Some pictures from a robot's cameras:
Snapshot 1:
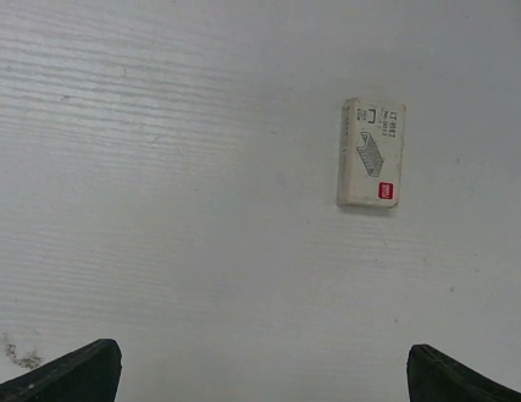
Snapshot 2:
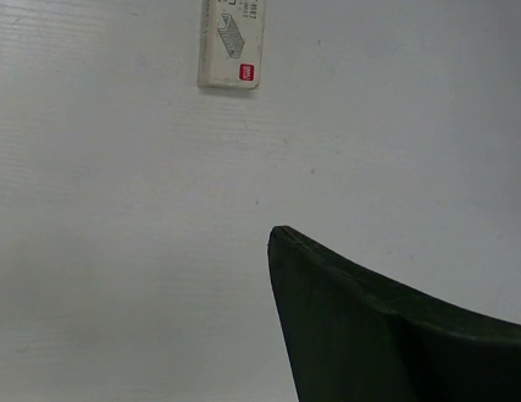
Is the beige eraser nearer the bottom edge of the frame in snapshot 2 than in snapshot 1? No
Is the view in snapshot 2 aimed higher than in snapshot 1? No
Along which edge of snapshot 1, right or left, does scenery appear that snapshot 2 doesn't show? Left
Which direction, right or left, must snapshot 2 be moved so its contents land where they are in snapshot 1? Right
